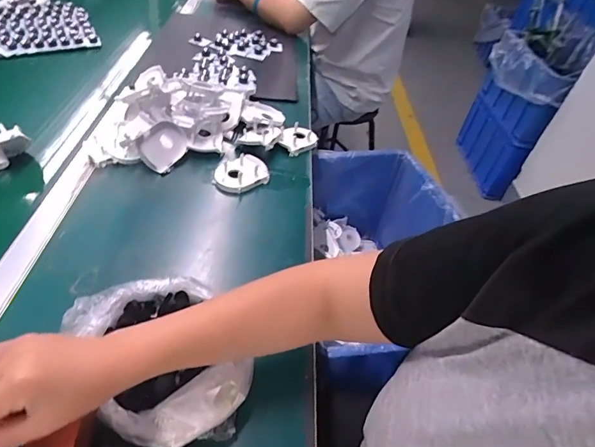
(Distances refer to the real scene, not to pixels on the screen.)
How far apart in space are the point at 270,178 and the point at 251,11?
75.6cm

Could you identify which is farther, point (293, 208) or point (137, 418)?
point (293, 208)

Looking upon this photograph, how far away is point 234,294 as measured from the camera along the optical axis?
36.1 centimetres

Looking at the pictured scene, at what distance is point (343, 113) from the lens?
52.61 inches

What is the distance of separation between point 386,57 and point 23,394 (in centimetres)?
128.6

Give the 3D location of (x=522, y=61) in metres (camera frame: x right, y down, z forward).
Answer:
(0.799, -0.580, 1.577)

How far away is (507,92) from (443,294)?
158.4 centimetres

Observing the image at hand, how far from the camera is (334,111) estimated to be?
51.95 inches

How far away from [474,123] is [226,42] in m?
1.224

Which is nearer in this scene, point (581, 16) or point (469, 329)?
point (469, 329)

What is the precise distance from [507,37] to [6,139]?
66.39 inches

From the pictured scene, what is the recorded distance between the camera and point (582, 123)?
1397 mm

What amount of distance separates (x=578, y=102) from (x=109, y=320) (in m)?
1.487

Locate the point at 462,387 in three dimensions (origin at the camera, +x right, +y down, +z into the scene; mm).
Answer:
(101, 103, 261)

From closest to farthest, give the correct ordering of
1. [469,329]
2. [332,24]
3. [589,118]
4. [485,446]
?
[485,446] → [469,329] → [332,24] → [589,118]

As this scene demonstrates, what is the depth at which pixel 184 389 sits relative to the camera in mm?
353

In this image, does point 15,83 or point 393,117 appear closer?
point 15,83

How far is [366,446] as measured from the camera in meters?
0.318

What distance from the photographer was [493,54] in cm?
160.9

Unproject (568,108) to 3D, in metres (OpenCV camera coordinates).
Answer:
(0.831, -0.354, 1.370)

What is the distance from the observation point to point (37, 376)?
24.6 cm

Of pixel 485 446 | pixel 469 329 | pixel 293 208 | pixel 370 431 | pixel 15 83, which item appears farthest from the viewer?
pixel 15 83

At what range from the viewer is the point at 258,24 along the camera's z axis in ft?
3.854
